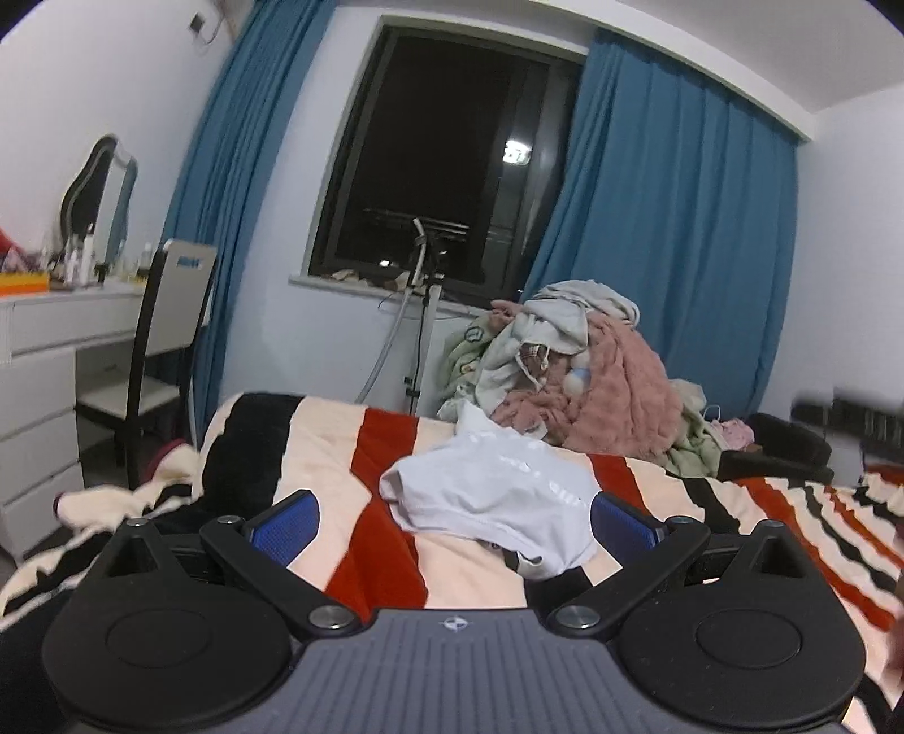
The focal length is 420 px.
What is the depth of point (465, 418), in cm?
70.4
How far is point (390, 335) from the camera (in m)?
1.554
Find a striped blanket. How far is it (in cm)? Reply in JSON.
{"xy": [268, 447], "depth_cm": 47.7}
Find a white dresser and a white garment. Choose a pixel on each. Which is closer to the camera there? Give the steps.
White dresser: at (111, 311), depth ≈ 94.4 cm
White garment: at (491, 485), depth ≈ 48.5 cm
Depths: 48.5 < 94.4
Closer: white garment
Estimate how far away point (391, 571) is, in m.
0.348
